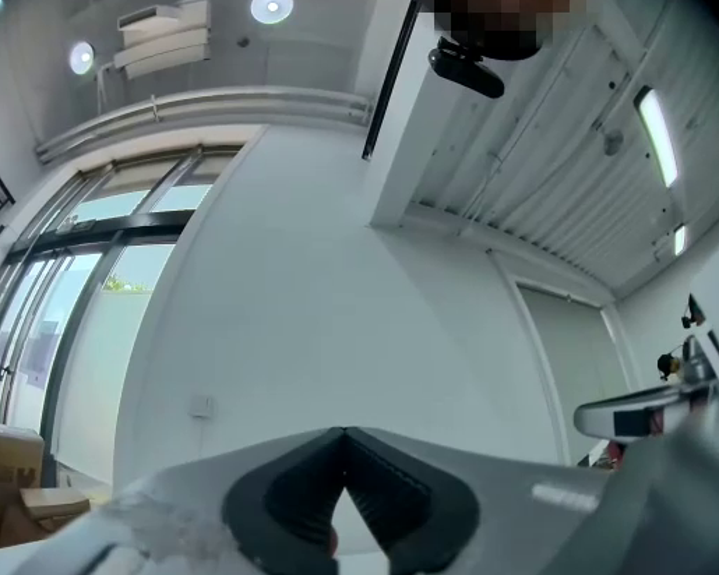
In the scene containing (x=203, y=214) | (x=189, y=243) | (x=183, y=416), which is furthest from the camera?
(x=203, y=214)

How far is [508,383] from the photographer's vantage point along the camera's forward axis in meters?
1.000

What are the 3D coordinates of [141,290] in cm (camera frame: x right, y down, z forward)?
(-149.1, -3.7, 103.3)

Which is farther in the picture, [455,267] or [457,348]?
[455,267]

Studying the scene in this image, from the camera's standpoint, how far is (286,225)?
1227 millimetres

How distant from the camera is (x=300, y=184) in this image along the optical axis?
5.066 ft

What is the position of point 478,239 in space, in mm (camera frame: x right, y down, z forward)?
(957, -407, 1625)

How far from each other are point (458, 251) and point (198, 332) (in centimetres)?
171.5

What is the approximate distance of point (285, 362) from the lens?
30.04 inches

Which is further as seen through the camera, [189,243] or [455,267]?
[455,267]

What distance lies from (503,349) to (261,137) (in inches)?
119.00

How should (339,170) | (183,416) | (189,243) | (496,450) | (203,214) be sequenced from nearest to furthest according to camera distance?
1. (183,416)
2. (496,450)
3. (189,243)
4. (203,214)
5. (339,170)

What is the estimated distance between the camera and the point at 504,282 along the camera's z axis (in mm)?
1547

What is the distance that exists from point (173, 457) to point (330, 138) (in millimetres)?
3109

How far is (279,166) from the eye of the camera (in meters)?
1.674

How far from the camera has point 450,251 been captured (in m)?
1.523

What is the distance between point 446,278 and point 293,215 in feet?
3.428

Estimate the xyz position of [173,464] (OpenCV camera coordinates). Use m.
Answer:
(-0.651, 0.604, 0.412)

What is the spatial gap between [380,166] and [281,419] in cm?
143.0

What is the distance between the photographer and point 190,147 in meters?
2.274

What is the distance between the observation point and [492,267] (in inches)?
63.52

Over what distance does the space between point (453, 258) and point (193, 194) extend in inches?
98.67

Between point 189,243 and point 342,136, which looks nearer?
point 189,243
